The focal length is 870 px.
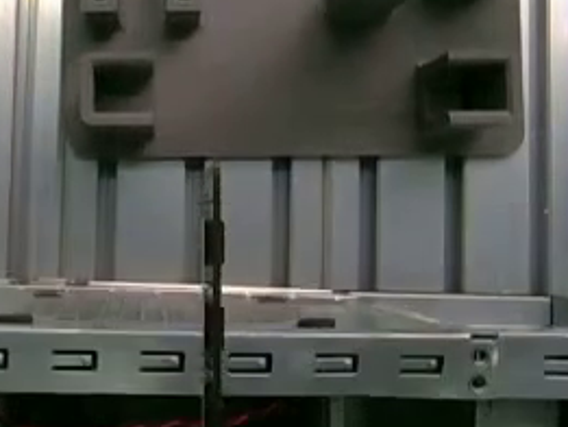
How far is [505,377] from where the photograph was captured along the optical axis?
0.233 m

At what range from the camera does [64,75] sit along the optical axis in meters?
0.378

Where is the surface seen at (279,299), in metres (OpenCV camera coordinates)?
(-0.003, 0.035, 0.363)

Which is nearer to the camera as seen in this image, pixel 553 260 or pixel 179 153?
pixel 179 153

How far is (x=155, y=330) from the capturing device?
8.72 inches

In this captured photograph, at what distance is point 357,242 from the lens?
15.78 inches

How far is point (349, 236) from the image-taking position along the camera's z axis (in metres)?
0.400

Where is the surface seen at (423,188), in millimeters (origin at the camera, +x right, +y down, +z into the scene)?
(62, -12, 406)

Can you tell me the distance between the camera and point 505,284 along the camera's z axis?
1.347ft

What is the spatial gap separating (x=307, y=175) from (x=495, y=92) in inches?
3.42

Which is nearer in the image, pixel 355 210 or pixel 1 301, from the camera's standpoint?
pixel 1 301

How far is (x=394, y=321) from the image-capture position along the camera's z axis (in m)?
0.264

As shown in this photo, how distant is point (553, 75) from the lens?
0.417m

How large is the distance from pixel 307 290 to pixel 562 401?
0.163 meters

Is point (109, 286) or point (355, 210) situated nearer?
point (109, 286)

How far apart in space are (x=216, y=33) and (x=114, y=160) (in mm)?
73

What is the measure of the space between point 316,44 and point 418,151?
6.6 cm
